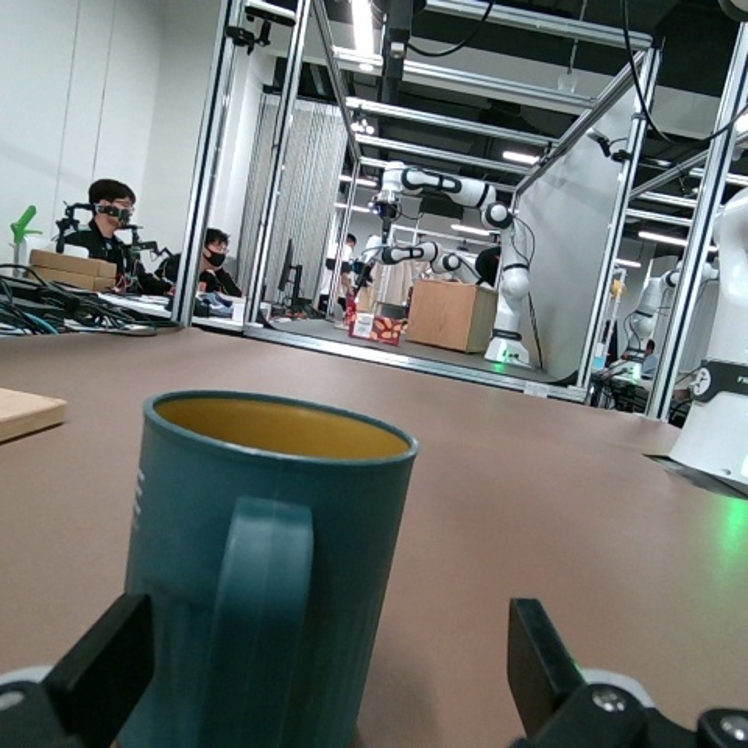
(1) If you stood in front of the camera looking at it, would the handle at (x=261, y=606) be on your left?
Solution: no
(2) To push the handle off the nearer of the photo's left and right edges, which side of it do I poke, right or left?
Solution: right
